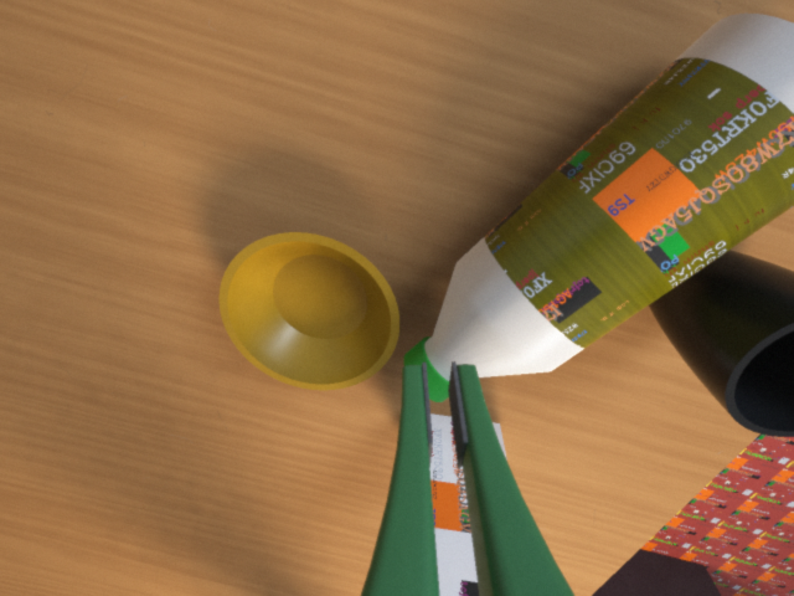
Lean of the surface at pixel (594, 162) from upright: 19 degrees
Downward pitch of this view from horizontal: 62 degrees
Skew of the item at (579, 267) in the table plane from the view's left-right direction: 48 degrees
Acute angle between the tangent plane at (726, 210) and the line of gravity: 85 degrees
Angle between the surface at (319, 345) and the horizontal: 50 degrees
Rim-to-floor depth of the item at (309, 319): 22 mm
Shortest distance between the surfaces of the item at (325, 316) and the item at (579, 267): 6 mm
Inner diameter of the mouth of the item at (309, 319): 82 mm
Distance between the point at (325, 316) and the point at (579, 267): 135 mm
